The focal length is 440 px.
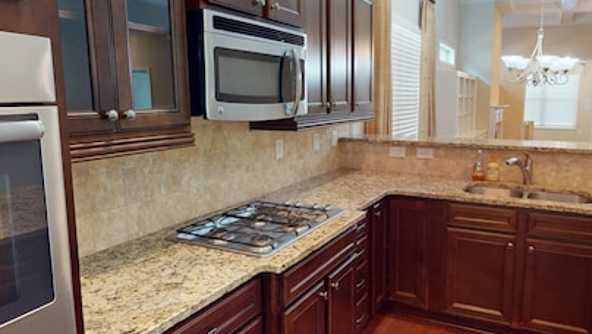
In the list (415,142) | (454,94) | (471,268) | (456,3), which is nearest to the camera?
(471,268)

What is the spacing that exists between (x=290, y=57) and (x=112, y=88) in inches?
33.7

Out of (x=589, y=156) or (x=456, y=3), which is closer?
(x=589, y=156)

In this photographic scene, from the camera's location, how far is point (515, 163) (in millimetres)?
2891

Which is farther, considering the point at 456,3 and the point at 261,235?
the point at 456,3

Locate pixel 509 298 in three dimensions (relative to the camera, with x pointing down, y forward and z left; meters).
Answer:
(0.80, 2.60, -1.31)

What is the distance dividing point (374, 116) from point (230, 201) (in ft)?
4.66

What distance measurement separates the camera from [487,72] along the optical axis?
6.61 meters

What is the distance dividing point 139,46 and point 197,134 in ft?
2.40

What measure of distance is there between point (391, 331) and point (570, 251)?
119cm

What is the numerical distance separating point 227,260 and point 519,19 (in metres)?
9.00

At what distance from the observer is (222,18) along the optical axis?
64.7 inches

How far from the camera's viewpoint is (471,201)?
2602 millimetres

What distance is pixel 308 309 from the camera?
6.09 ft

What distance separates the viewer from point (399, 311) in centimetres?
304

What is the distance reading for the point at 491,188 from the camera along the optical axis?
2.99 m

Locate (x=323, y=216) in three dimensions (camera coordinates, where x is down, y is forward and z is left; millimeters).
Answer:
(238, 2146, -138)

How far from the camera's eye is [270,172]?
2.71 metres

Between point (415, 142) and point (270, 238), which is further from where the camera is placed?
point (415, 142)

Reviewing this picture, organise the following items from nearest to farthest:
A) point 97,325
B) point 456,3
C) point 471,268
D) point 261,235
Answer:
point 97,325
point 261,235
point 471,268
point 456,3

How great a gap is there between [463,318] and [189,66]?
7.63 feet

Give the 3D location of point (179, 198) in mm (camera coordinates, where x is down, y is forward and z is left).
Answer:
(142, 2080, 525)

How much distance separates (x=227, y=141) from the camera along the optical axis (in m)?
2.34
